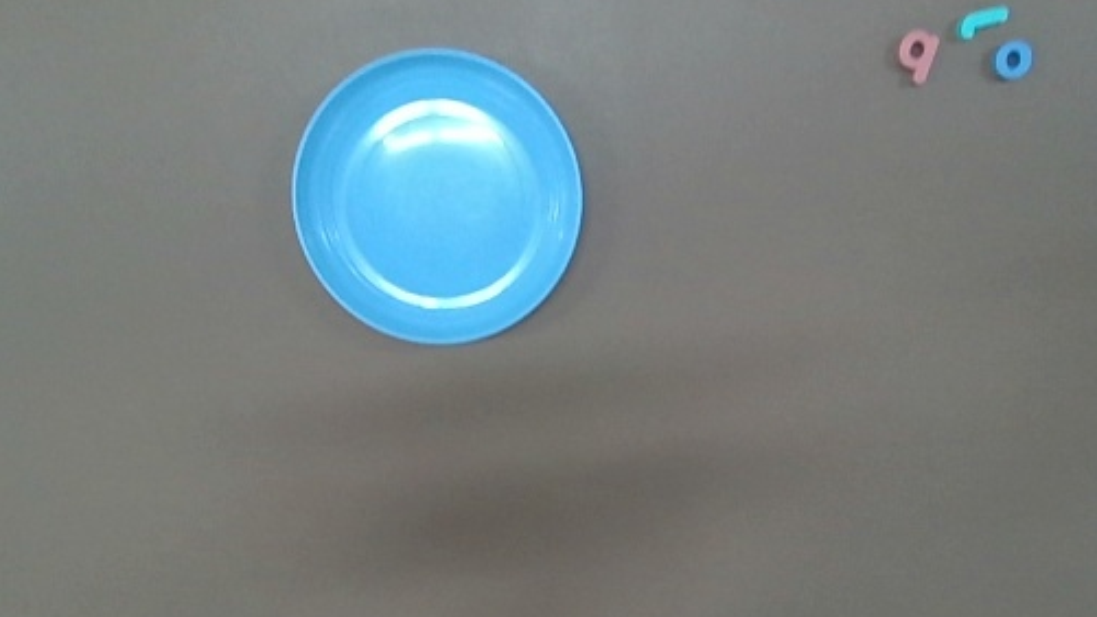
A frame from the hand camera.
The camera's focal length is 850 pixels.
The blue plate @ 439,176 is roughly 19.8 cm across.
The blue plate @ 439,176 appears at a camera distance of 59.2 cm.
